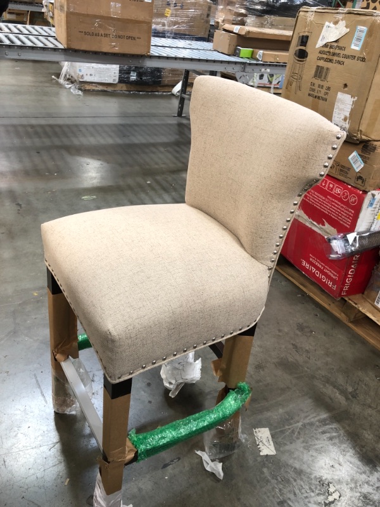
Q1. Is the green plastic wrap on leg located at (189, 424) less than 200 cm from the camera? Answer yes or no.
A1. Yes.

